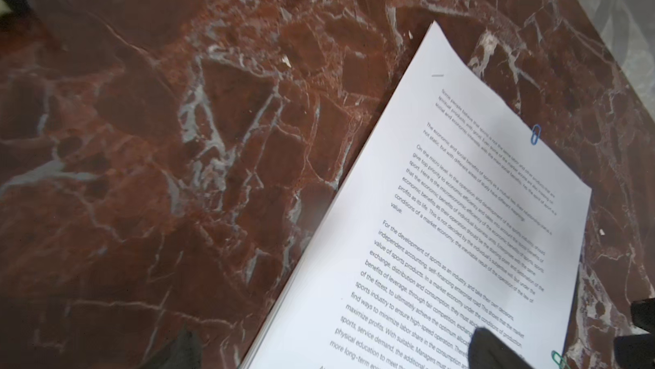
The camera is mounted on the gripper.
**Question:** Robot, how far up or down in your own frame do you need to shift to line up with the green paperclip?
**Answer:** 0.120 m down

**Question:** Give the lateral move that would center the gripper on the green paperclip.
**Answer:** 0.176 m to the right

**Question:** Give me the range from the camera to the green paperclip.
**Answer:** 0.212 m

